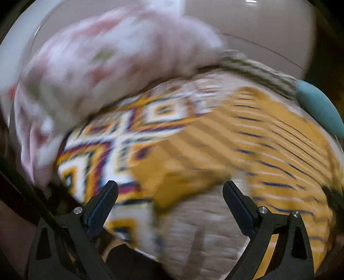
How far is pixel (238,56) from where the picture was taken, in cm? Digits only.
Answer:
46.7
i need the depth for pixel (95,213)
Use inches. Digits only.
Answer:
2.5
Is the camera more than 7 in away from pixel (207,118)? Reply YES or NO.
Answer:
YES.
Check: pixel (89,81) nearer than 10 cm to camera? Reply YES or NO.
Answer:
NO.
